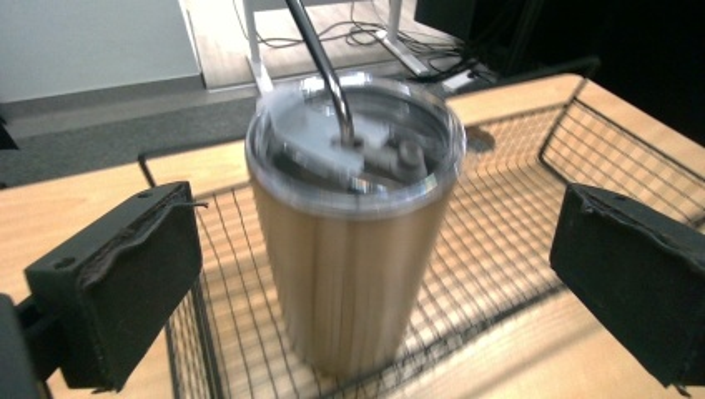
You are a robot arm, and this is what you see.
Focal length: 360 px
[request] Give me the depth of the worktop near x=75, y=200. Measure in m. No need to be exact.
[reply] 0.34m.
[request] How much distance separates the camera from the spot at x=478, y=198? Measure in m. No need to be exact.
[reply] 0.35m.
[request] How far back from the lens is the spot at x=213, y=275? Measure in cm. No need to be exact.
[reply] 28cm.
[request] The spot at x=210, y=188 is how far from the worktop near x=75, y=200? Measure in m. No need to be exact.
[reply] 0.12m.
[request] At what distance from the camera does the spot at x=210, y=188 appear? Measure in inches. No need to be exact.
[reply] 14in.
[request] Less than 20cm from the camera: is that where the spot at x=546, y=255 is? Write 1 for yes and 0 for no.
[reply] 0
